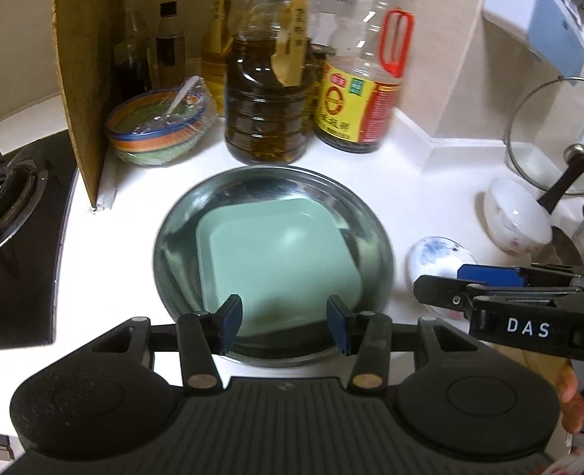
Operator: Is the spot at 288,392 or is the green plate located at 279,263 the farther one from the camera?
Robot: The green plate located at 279,263
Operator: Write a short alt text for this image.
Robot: A gripper in front of a metal bowl holding a pale green rectangular item on a white kitchen counter.
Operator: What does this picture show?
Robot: A black gripper is held over a white counter where a pale green rectangular item lies in a large metal bowl, with bottles and other dishes around it.
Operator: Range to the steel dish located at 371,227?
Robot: 0.267 m
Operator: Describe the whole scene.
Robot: A white kitchen counter has a large shiny metal bowl in the middle with a pale green rectangular item inside it. Behind the bowl are a colorful striped bowl covered with clear wrap, bottles of dark liquid and a container with a yellow and red label, while white dishes sit to the right and part of a black stovetop is on the left. A black gripper fills the bottom of the view, and a hand is partly visible at the right edge.
